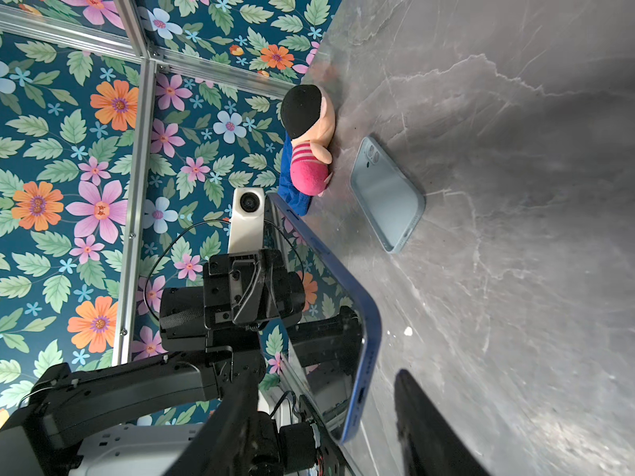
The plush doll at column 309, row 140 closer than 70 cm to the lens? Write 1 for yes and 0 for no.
1

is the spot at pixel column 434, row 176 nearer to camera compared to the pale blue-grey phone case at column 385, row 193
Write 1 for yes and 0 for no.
1

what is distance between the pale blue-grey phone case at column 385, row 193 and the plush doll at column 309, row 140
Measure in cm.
About 20.1 cm.

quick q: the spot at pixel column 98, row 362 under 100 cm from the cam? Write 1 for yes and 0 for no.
1

